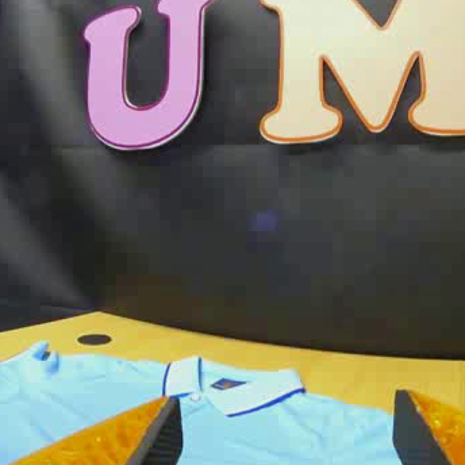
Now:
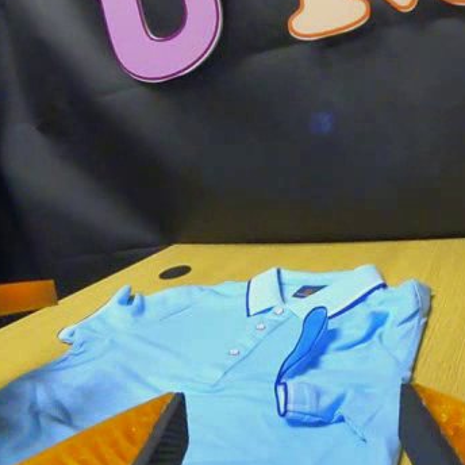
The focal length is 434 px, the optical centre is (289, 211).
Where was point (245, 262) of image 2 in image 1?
[167, 345]
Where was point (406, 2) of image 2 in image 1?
[377, 122]
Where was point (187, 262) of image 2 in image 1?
[108, 332]
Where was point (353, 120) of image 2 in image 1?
[299, 227]
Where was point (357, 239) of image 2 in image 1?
[281, 344]
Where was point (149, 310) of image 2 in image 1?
[63, 370]
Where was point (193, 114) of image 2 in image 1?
[147, 190]
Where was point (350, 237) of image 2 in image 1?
[275, 340]
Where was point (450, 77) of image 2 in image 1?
[402, 200]
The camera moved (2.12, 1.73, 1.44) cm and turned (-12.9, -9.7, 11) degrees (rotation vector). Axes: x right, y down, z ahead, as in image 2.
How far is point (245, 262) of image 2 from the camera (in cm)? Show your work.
Same point in image 1: (167, 345)
Lens distortion: too large to triangulate
Depth ≈ 67.1 cm
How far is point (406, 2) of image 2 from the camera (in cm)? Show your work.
Same point in image 1: (377, 122)
Lens distortion: too large to triangulate
Depth ≈ 50.2 cm
